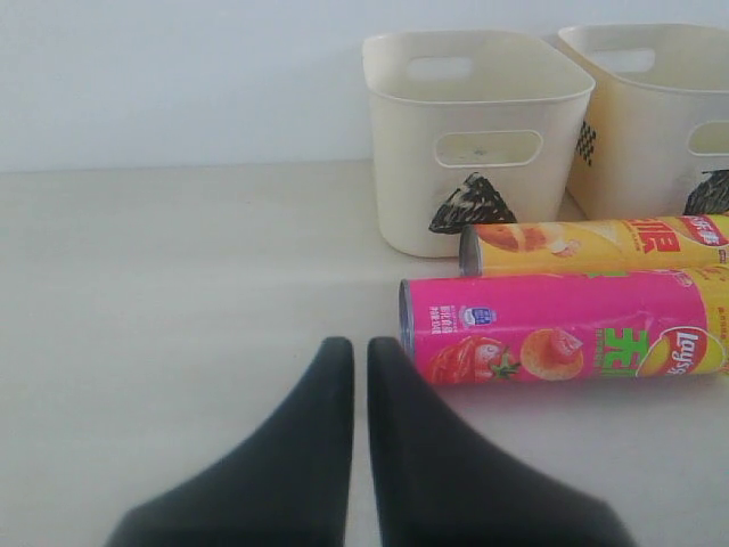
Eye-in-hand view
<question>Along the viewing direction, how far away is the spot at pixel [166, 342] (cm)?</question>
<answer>I'd say 42 centimetres.</answer>
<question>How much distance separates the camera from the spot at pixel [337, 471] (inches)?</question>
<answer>It's 3 inches away.</answer>
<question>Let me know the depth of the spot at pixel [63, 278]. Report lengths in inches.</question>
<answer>That's 19 inches.</answer>
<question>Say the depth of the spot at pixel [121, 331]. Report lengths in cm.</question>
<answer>It's roughly 43 centimetres from the lens.</answer>
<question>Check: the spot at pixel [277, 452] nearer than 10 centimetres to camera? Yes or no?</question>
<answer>Yes</answer>
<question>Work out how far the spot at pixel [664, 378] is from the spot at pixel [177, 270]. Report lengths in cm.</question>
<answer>Looks like 39 centimetres.</answer>
